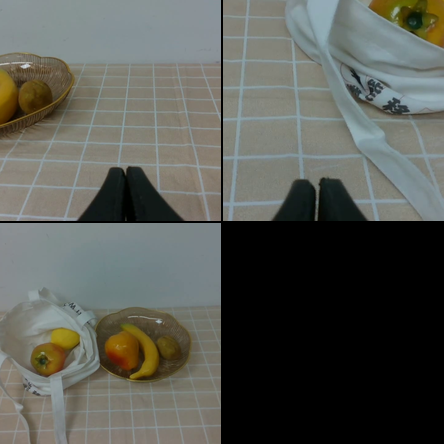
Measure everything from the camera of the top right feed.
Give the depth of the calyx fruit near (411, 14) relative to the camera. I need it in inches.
13.2 inches

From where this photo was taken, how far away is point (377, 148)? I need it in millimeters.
292 millimeters

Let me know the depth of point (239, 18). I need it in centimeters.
43.2 centimeters

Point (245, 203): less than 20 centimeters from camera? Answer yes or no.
no

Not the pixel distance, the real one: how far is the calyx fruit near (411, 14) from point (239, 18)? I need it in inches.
7.5 inches

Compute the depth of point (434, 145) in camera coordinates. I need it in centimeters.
32.7 centimeters

